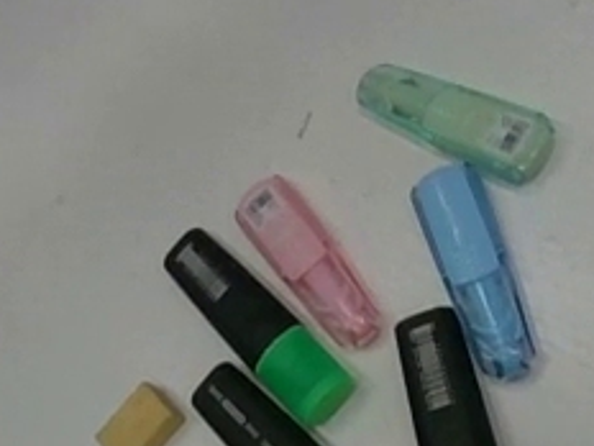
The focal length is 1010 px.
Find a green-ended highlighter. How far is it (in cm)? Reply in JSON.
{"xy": [308, 380], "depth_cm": 37.7}
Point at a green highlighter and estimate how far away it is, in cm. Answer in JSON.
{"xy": [480, 129], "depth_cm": 37.3}
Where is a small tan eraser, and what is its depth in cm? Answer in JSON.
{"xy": [142, 424], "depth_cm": 41.2}
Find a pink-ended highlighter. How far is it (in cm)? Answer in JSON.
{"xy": [280, 224], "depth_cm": 40.3}
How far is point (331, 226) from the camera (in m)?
0.407
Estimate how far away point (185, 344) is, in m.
0.426
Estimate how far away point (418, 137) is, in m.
0.398
